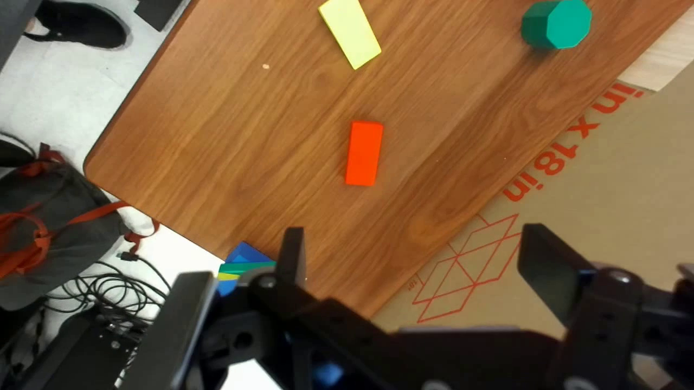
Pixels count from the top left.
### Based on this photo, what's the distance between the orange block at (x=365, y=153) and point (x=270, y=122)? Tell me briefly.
Around 9.3cm, point to point.

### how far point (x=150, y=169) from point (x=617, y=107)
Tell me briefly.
I get 44.4cm.

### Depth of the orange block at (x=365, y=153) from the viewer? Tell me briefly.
About 38.2cm.

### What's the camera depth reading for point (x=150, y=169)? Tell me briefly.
Depth: 37.3cm.

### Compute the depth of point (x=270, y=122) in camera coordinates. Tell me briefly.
Around 37.1cm.

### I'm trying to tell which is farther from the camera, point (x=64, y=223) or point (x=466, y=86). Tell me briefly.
Point (x=64, y=223), by depth.

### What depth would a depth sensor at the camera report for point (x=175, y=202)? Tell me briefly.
39.0cm.

